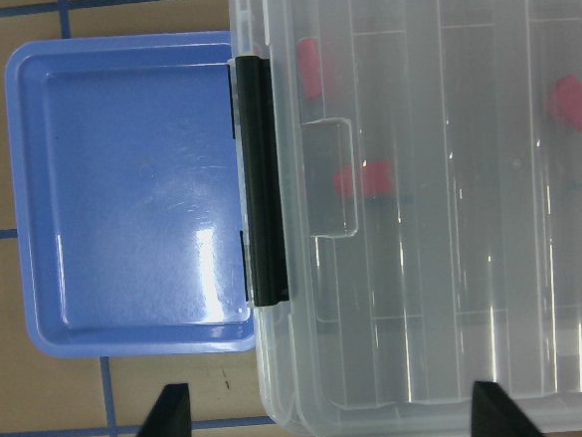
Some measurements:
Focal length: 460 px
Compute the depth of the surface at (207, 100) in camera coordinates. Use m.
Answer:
roughly 0.500 m
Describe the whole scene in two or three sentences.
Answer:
An empty blue tray lies on the left on a tan surface marked with blue lines. A large translucent container with a black strip along its edge fills the right side, and blurry red shapes show through it. Two dark gripper fingers are visible at the bottom of the view.
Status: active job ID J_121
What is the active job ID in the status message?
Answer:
J_121
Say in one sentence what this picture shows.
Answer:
A blue tray sits next to a large see-through container with some red things visible through it, on a tan surface with blue lines.
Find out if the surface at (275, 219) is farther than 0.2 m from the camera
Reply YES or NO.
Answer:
YES
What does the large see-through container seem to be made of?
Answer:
It seems to be made of clear plastic.
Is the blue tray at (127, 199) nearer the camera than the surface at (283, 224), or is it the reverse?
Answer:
the surface at (283, 224)
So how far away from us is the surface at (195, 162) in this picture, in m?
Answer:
roughly 0.505 m
